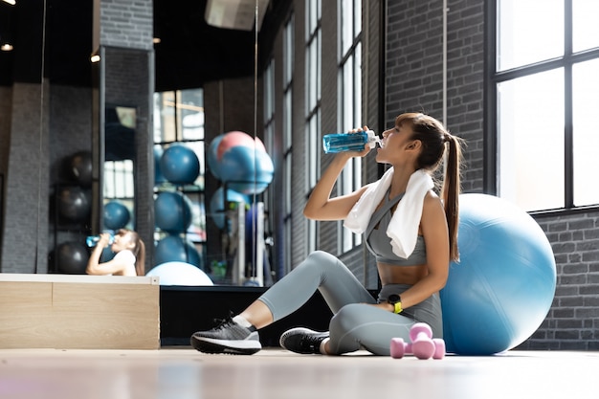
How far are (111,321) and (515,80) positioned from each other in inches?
151

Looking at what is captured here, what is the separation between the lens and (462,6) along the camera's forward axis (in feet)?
24.5

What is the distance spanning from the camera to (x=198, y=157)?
657cm

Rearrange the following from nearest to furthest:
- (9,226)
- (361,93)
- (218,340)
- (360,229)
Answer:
(218,340) < (360,229) < (9,226) < (361,93)

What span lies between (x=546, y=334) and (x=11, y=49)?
13.0 ft

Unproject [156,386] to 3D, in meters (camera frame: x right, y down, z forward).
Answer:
(-0.21, 0.27, 1.42)

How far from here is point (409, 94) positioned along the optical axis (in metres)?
7.72

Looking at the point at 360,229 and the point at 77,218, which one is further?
the point at 77,218

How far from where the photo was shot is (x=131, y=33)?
253 inches

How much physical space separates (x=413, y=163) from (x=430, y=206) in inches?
8.7

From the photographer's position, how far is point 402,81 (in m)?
7.78

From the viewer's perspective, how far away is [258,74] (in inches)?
262

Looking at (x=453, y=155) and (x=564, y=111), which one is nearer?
(x=453, y=155)

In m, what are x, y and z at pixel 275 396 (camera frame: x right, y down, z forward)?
(-0.03, 0.24, 1.21)

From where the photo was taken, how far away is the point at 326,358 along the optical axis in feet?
10.0

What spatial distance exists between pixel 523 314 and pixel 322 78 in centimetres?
448

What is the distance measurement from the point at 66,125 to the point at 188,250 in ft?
3.74

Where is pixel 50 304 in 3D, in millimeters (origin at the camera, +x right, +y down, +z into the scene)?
(-1154, 487, 4520)

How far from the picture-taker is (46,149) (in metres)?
6.06

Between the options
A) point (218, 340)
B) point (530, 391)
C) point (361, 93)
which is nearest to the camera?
point (530, 391)

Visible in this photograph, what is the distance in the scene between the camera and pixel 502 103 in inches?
284

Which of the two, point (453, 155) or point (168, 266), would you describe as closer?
point (453, 155)

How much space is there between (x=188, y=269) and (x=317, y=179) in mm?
1358
